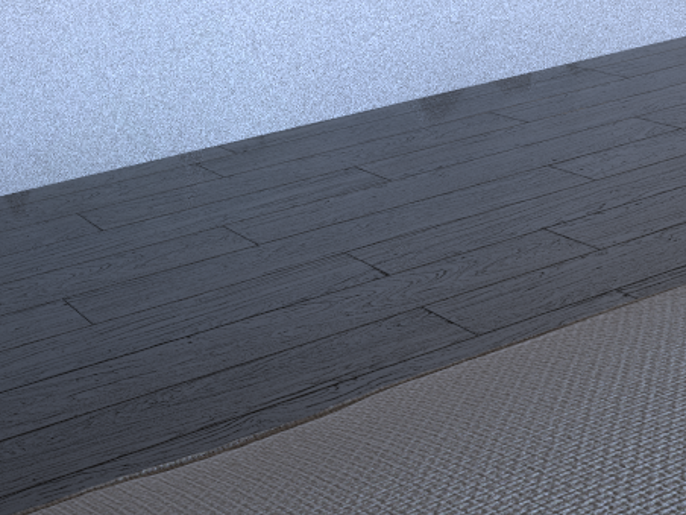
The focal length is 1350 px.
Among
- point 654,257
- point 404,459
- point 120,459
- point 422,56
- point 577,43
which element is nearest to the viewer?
point 404,459

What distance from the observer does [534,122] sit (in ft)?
10.2

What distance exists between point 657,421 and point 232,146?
2346 millimetres

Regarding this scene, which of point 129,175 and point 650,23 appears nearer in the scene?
point 129,175

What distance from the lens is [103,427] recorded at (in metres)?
1.83

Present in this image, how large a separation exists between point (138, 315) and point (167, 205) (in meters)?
0.59

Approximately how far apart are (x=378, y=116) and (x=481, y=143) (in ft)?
1.30

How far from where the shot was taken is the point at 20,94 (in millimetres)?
2895

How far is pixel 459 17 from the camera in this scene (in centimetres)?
344

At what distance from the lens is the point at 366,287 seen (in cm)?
223

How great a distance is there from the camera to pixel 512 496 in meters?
0.80

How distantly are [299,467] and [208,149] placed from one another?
2293 mm

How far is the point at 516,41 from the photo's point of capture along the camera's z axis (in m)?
3.55

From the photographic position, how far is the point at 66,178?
300cm

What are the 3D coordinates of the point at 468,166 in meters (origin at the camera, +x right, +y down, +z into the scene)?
(0.26, -0.19, 2.83)

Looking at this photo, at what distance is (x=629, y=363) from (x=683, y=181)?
169cm

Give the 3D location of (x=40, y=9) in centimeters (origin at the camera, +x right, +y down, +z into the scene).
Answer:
(-66, -53, 287)

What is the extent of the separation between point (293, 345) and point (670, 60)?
1.94 meters

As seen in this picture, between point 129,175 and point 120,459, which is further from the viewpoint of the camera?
point 129,175

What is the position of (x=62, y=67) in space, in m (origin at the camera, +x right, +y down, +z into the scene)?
(-0.62, -0.42, 2.93)

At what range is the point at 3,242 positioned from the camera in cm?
262

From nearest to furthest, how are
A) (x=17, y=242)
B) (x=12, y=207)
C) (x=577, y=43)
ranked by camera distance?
(x=17, y=242), (x=12, y=207), (x=577, y=43)

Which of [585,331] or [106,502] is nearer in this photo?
[106,502]
